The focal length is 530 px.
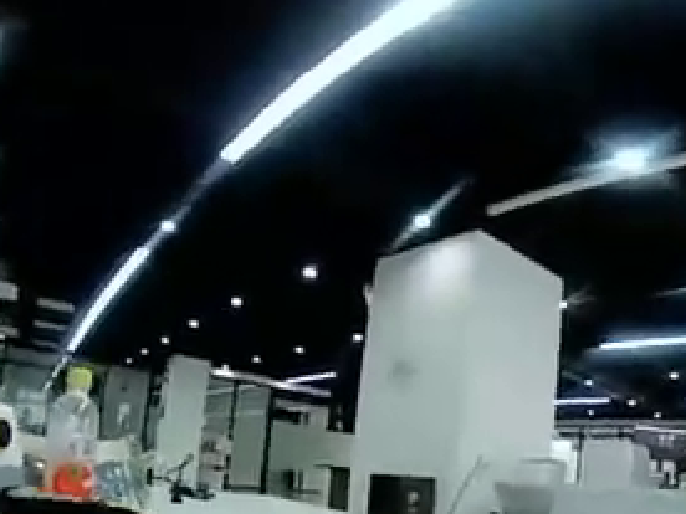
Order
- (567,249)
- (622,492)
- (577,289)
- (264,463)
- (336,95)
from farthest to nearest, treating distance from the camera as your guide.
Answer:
(264,463) → (577,289) → (567,249) → (336,95) → (622,492)

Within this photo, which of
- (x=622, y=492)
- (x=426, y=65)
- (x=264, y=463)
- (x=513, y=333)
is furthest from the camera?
(x=264, y=463)

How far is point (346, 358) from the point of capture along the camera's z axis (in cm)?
525.1

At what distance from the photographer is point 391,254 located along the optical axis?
419.0 cm

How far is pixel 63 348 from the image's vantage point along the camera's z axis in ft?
21.346

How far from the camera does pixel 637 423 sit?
4406 millimetres

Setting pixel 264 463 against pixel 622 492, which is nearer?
pixel 622 492

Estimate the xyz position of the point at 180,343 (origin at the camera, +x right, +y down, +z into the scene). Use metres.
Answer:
(-2.067, 0.960, 6.361)

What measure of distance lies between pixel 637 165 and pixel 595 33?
83.2 cm

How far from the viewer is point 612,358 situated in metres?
4.718

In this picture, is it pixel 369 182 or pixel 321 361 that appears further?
pixel 321 361

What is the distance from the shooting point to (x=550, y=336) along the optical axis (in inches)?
143.84

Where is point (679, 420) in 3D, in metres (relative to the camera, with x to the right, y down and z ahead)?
(3.340, 1.490, 4.247)

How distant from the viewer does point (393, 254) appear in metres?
4.180

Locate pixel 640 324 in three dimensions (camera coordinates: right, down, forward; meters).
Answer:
(2.951, 0.551, 4.640)

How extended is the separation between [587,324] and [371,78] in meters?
3.503

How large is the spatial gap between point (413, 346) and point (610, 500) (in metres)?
2.409

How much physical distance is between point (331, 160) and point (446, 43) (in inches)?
48.50

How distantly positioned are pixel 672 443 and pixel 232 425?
478.4 centimetres

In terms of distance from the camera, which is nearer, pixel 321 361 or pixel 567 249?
pixel 567 249

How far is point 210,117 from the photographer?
316.7cm

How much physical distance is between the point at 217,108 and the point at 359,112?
0.846 m

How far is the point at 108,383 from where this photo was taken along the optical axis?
6147mm
